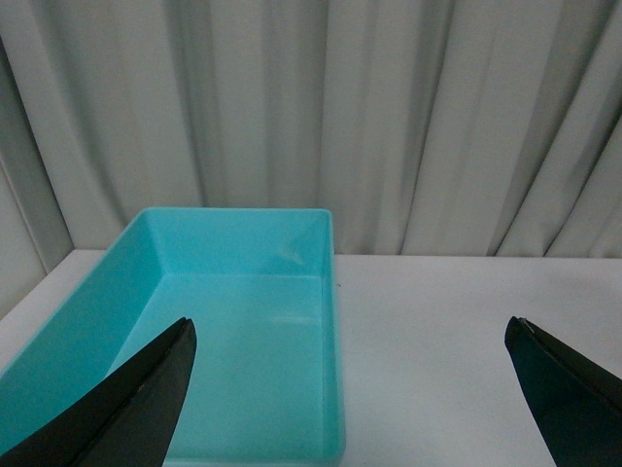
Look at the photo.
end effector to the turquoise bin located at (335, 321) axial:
0.163 m.
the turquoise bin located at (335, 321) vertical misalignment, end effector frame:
Down 0.147 m.
